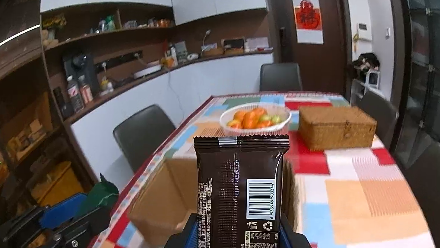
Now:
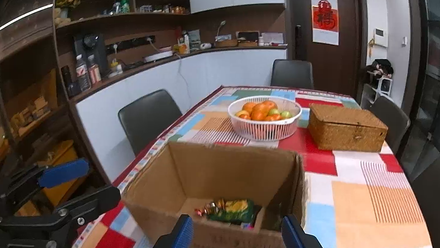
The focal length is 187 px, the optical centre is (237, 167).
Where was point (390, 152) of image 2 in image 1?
[381, 145]
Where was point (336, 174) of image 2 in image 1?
[329, 173]
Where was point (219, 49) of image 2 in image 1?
[206, 59]
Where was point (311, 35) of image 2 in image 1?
[296, 36]
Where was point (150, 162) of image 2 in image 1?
[151, 178]
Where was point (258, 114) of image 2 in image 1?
[249, 121]
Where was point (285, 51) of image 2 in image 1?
[271, 54]
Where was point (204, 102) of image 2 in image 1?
[195, 114]
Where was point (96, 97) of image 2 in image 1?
[90, 117]
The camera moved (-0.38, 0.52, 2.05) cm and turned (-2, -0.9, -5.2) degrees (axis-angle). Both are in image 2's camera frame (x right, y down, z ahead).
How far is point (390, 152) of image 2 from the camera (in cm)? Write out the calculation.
Match in image 1: (381, 145)
Lens distortion: too large to triangulate
Depth ≈ 48.3 cm
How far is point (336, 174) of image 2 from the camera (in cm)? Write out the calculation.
Match in image 1: (329, 173)
Lens distortion: too large to triangulate
Depth ≈ 43.2 cm
